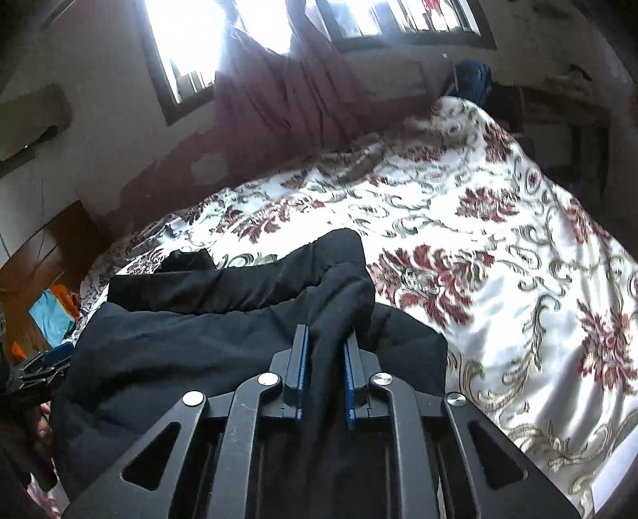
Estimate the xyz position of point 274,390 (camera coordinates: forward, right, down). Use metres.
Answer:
(0.074, -0.015, 0.040)

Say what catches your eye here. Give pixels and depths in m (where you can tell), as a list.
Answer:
- floral cover (498, 259): 0.243 m
- garment (179, 347)

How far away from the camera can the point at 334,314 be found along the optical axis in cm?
11.9

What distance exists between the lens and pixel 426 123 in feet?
2.455

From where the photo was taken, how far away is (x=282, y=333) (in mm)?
153

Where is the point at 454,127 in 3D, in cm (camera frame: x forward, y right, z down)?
(65.0, 45.6, -48.5)

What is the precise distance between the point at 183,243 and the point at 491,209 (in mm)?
745

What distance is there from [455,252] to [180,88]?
1382mm

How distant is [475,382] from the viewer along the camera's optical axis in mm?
162

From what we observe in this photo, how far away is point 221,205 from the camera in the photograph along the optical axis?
2.529ft

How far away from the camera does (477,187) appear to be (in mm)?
459

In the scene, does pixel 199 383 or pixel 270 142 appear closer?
pixel 199 383

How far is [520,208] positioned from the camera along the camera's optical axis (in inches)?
13.97

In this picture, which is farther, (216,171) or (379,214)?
(216,171)

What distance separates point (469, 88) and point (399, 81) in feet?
1.085

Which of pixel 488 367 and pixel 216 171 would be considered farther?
pixel 216 171

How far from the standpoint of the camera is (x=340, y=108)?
86.8cm

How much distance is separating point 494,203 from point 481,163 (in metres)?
0.235
